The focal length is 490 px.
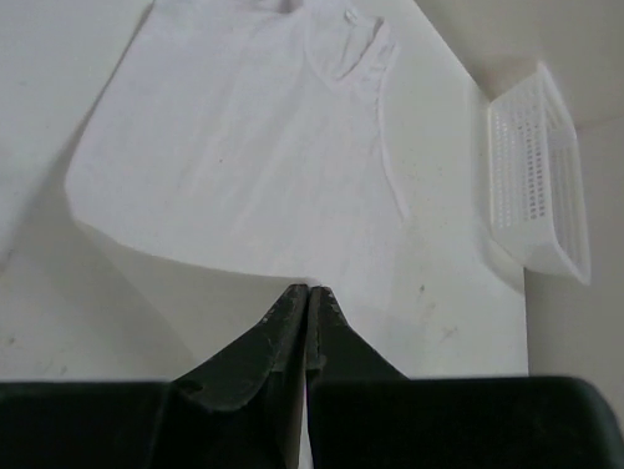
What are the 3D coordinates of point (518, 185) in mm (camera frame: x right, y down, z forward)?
(329, -78, 764)

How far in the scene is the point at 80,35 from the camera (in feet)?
1.01

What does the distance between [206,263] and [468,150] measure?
1.817 feet

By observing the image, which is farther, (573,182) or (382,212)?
(573,182)

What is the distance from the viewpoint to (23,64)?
11.03 inches

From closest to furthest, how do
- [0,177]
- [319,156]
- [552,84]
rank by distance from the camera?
[0,177]
[319,156]
[552,84]

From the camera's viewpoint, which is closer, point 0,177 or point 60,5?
point 0,177

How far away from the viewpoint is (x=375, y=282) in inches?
20.23

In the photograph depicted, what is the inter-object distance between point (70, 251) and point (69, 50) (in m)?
0.12

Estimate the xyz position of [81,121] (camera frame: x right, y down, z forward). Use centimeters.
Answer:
(-14.1, -6.9, 30.1)

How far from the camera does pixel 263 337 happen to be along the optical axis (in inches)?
3.91

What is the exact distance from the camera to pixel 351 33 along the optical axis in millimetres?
555

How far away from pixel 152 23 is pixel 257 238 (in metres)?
0.18

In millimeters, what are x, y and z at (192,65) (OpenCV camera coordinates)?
(-91, -128, 372)

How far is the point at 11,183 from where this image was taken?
0.27 metres

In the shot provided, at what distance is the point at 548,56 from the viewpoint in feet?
2.69

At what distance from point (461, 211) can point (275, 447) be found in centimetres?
69.0

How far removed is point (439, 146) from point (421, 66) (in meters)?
0.12

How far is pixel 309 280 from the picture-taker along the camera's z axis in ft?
1.43

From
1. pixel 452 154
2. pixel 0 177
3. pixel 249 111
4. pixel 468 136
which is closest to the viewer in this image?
pixel 0 177

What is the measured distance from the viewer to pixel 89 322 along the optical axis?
0.28 m

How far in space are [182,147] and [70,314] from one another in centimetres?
14.0

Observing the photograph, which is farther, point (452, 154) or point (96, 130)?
point (452, 154)
